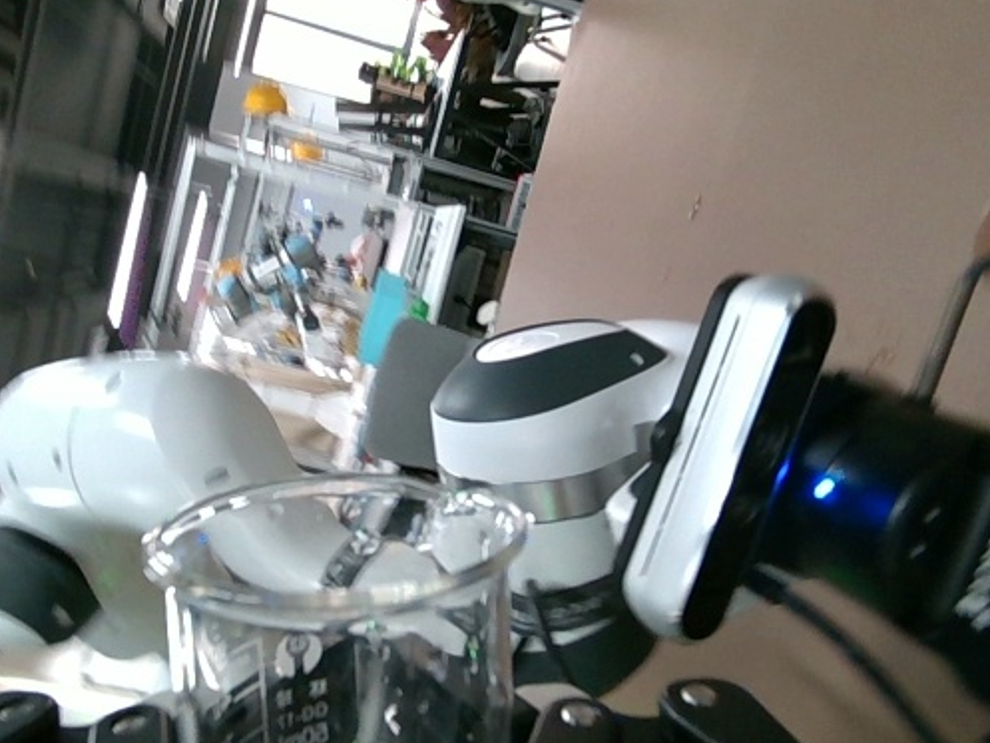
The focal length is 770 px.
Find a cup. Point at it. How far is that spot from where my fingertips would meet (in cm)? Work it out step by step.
Where the fingertips would meet: at (375, 640), depth ≈ 16.4 cm
Cup: at (339, 604), depth ≈ 9.5 cm
Ahead = object depth - fingertip depth = 9.5 - 16.4 = -6.9 cm
Right of the fingertips ≈ 0.0 cm
Down from the fingertips ≈ -3.0 cm
Straight-line distance = sqrt(ahead^2 + right^2 + down^2) = sqrt((-6.9)^2 + 0.0^2 + (-3.0)^2) = 7.5 cm
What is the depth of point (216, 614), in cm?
9.7
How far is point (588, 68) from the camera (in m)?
1.230
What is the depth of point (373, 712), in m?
0.096
